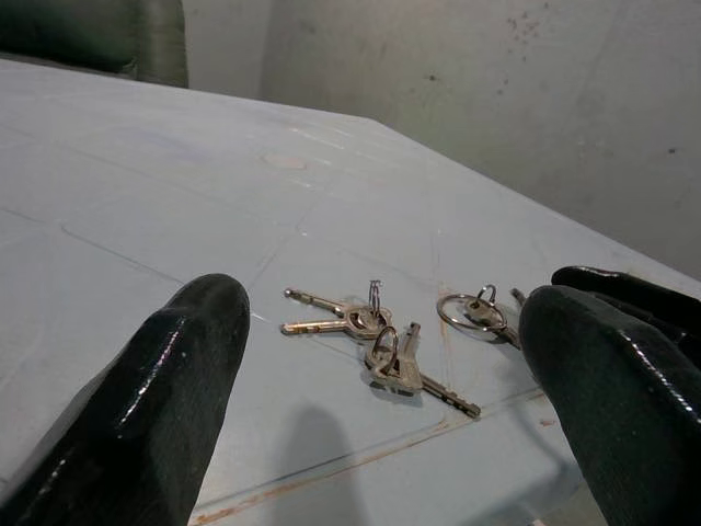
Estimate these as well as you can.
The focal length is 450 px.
How far is the loose keys at pixel column 403, row 376 from me, looking through this camera (cm)? Answer in JSON. -> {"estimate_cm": 20.3}
Between the point at column 16, row 226 and the point at column 305, row 366, which is at greater depth? Answer in JSON. -> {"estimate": "point at column 16, row 226"}
What distance separates the loose keys at pixel column 403, row 376 from the point at column 16, row 226 (cm)? Answer in JSON. -> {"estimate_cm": 22.5}
